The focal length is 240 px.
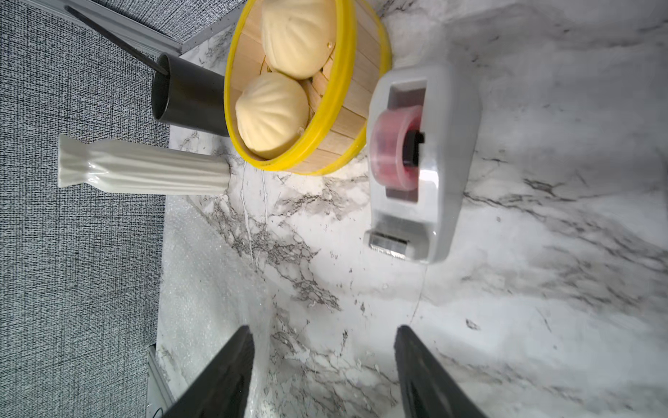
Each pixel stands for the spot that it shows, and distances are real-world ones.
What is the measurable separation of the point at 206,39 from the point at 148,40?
6.55 inches

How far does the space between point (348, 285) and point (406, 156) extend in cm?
13.4

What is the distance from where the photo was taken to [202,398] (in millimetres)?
61

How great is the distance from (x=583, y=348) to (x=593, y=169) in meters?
0.087

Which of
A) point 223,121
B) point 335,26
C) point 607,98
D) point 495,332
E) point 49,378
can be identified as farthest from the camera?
point 49,378

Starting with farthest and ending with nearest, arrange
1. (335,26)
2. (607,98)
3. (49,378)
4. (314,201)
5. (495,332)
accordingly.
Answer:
(49,378)
(314,201)
(335,26)
(495,332)
(607,98)

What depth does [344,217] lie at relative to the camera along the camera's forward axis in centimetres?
23.2

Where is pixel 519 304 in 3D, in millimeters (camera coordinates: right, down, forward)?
(110, 53, 150)

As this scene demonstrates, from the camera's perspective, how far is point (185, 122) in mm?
308

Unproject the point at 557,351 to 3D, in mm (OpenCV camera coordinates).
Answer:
(124, 73, 140)

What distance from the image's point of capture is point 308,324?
26.2 centimetres

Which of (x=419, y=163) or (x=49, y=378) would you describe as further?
(x=49, y=378)

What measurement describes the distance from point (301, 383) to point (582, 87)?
32.2 centimetres

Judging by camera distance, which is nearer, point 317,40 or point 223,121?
point 317,40

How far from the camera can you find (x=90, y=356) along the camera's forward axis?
0.560m

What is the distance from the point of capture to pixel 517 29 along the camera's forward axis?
14.8cm

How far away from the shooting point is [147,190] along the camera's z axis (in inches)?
11.75

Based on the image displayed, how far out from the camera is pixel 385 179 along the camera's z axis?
0.147m

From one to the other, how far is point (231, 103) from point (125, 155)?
0.143 metres

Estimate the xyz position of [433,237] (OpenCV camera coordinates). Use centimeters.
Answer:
(6.1, 1.6, 15.3)

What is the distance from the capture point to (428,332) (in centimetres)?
18.3

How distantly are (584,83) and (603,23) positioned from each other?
2.7 centimetres

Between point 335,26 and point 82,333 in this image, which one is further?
point 82,333
